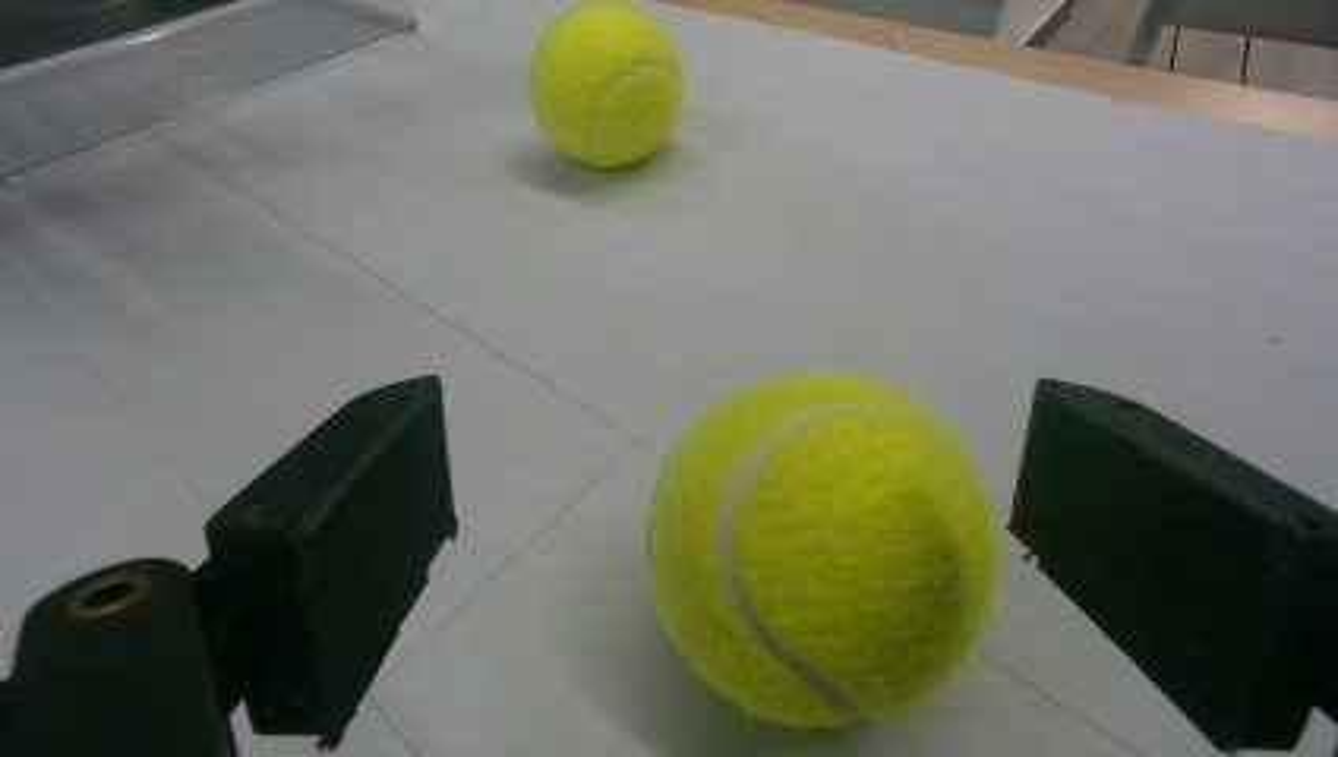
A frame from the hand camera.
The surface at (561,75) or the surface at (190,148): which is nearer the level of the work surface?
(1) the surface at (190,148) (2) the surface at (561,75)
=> 1
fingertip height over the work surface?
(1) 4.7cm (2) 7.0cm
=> 2
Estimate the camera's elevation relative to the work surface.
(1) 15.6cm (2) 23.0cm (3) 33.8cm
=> 1
